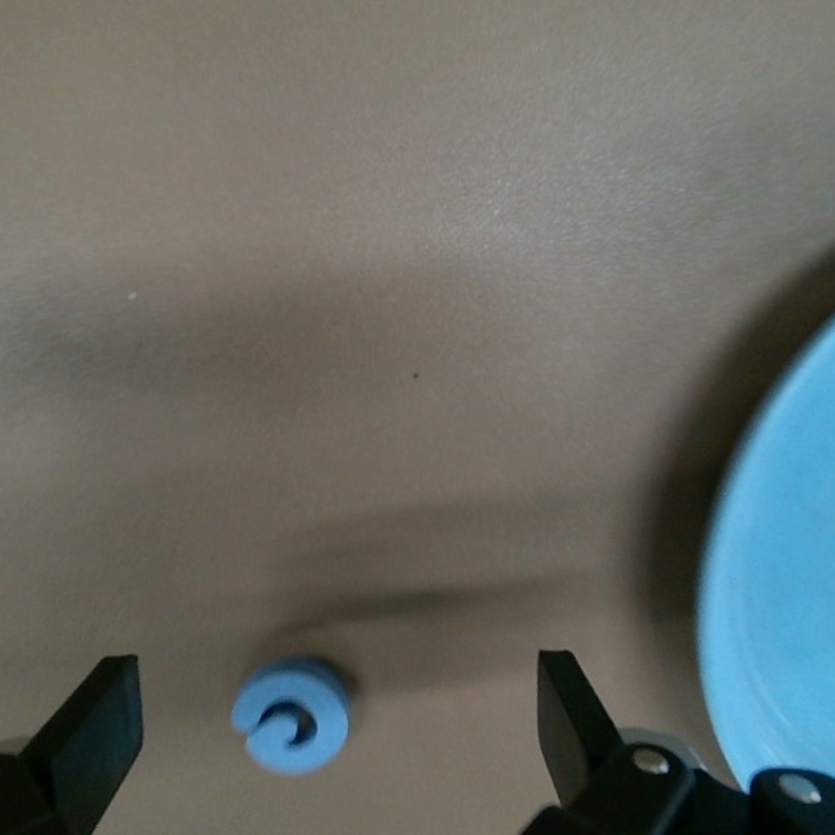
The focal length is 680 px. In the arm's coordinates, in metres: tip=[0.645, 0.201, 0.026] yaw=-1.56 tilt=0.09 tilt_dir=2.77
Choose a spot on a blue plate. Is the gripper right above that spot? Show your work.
Blue plate: at (818, 592)
Going straight down, the gripper lands at: (346, 619)
Error right in the picture ≈ 0.126 m
Error up in the picture ≈ 0.010 m
Picture right, in the arm's axes = (cos(yaw), sin(yaw)) = (cos(-1.56), sin(-1.56)) = (0.011, -1.000)
Picture up, in the arm's axes = (-sin(yaw), cos(yaw)) = (1.000, 0.011)
Move = error right · picture right + error up · picture up = 0.126 · (0.011, -1.000) + 0.010 · (1.000, 0.011) = (0.011, -0.126) m
New position = tip + move = (0.645, 0.201) + (0.011, -0.126) = (0.656, 0.075) m
Length of the move = √(0.011² + (-0.126)²) = 0.126 m
Lined up (within 0.02 m)? 0.126 ≥ 0.02, so no
